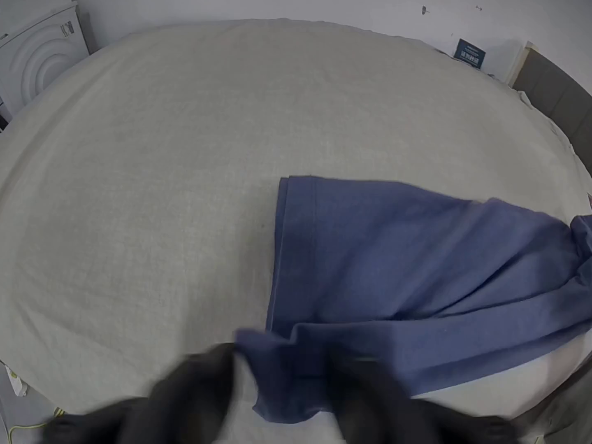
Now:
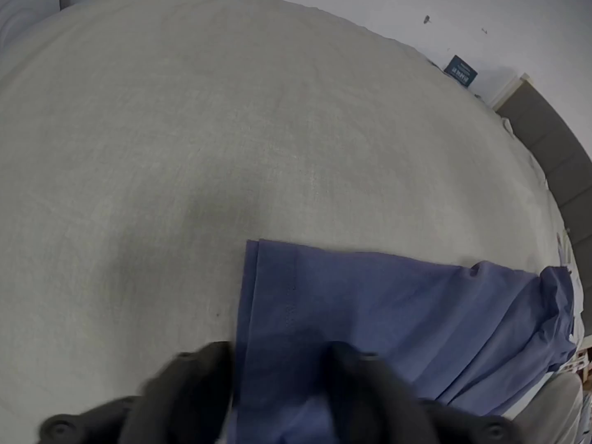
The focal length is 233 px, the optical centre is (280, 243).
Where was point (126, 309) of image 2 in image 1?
[194, 227]
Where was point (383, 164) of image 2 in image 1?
[387, 130]
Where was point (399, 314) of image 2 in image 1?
[413, 233]
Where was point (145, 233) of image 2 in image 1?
[208, 182]
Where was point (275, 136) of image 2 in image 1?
[297, 119]
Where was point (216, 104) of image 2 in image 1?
[251, 104]
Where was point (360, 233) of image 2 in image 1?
[370, 174]
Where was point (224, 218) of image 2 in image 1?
[265, 169]
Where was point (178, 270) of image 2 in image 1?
[233, 201]
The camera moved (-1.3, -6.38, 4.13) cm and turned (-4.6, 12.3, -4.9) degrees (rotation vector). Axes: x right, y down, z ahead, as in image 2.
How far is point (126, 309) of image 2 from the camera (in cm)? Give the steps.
In image 1: (194, 227)
Lens distortion: too large to triangulate
Depth ≈ 10.0 cm
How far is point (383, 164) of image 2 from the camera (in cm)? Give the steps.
In image 1: (387, 130)
Lens distortion: too large to triangulate
Depth ≈ 19.5 cm
